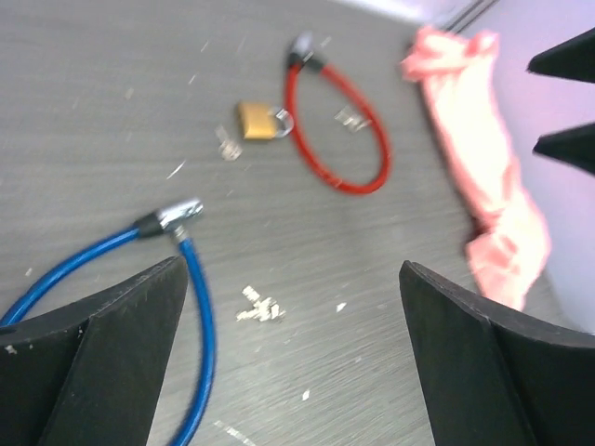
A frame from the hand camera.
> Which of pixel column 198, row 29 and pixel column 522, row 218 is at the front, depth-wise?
Looks like pixel column 198, row 29.
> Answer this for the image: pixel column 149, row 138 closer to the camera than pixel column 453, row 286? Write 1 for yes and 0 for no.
0
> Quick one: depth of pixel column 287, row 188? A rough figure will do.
Estimated at 451 millimeters.
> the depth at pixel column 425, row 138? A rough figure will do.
Estimated at 641 millimeters.
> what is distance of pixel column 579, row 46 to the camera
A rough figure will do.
Roughly 271 millimeters from the viewpoint.
